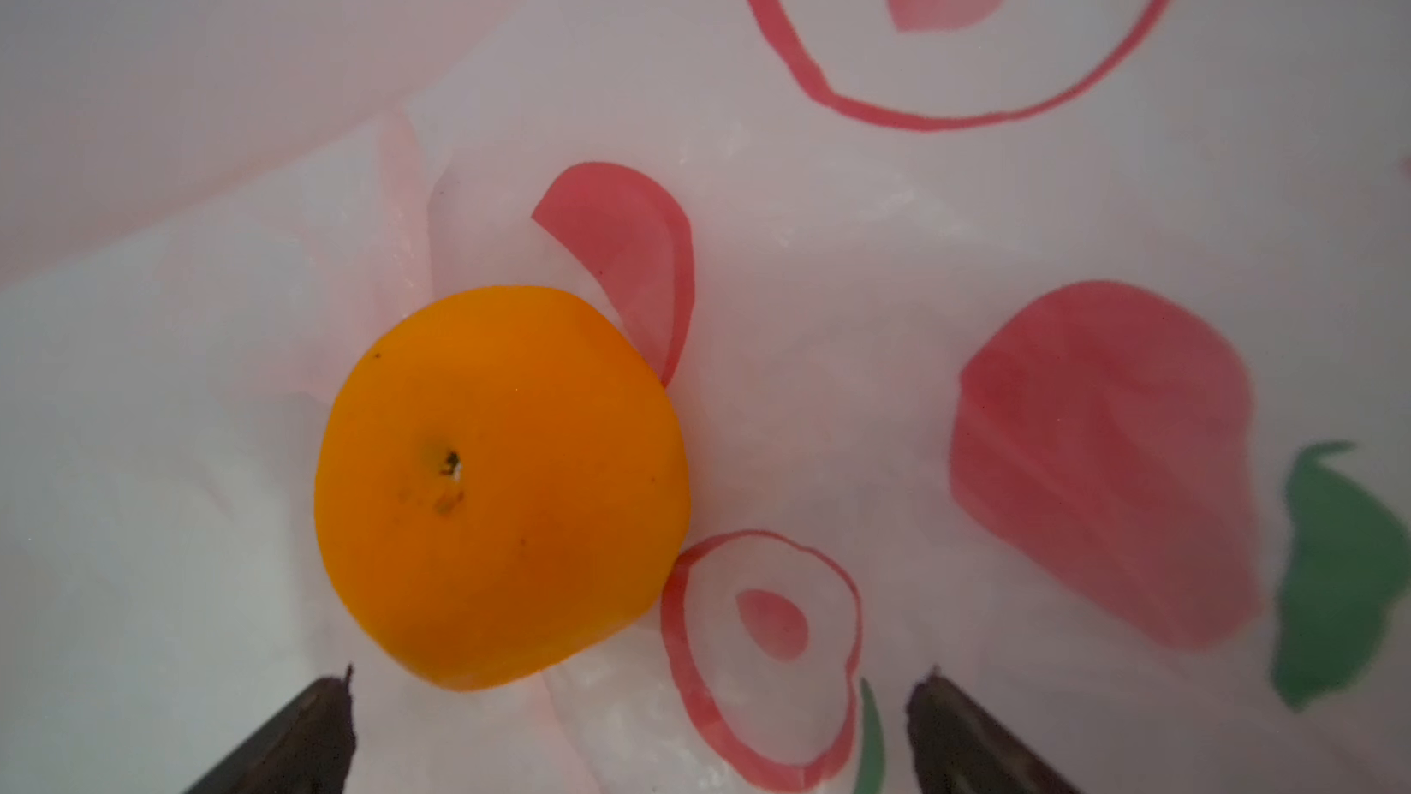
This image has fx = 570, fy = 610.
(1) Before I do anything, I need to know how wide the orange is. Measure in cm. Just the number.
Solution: 7.8
